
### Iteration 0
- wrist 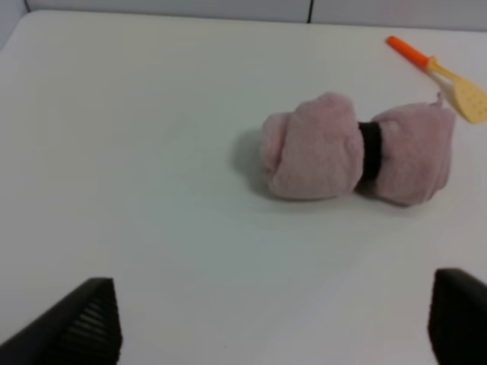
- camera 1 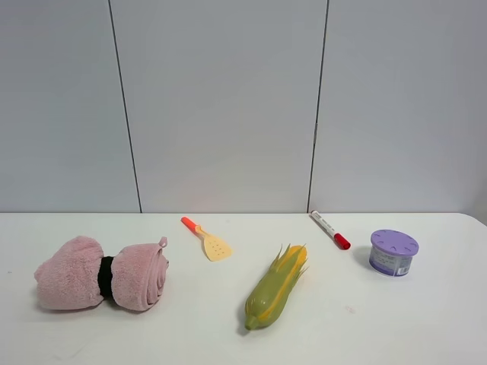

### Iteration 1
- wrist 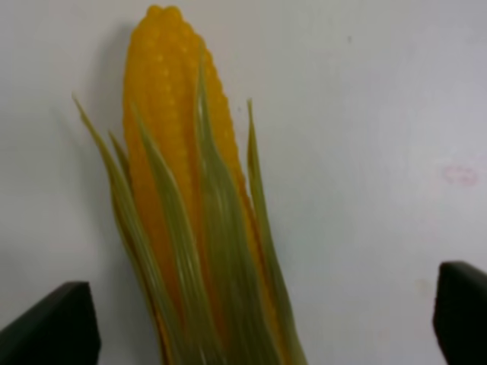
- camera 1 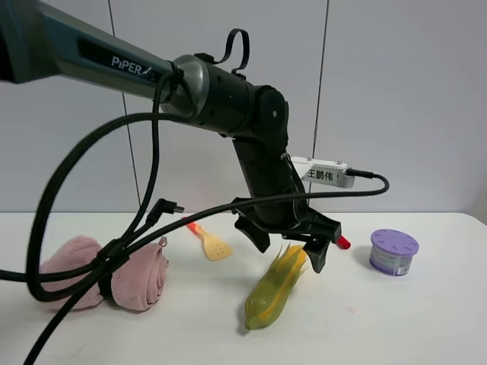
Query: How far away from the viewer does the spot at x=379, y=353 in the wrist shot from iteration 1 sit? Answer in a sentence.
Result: The camera is 7.9 inches from the spot at x=379, y=353 in the wrist shot from iteration 1.
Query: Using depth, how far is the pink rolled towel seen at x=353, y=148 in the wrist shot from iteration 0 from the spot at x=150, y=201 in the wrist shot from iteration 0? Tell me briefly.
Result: About 8.4 inches apart.
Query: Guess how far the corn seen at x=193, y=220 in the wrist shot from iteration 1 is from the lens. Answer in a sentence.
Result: The corn seen at x=193, y=220 in the wrist shot from iteration 1 sits about 5.4 inches away.
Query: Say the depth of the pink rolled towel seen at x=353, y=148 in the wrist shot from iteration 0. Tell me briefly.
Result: 17.6 inches.
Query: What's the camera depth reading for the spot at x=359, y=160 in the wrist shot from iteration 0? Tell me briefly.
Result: Roughly 17.8 inches.
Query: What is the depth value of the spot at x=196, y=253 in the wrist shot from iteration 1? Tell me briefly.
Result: Estimated at 5.4 inches.
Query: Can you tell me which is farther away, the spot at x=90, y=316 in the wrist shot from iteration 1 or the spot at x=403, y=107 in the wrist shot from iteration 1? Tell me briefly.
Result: The spot at x=403, y=107 in the wrist shot from iteration 1.
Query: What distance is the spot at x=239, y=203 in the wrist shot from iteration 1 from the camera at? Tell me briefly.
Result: Roughly 5.5 inches from the viewpoint.
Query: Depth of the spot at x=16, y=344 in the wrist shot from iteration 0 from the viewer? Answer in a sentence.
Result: It's about 3.6 inches away.
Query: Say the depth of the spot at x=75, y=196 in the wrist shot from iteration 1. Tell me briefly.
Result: Roughly 7.2 inches from the viewpoint.
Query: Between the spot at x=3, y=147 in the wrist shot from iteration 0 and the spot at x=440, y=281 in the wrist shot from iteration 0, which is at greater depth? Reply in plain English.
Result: Farther: the spot at x=3, y=147 in the wrist shot from iteration 0
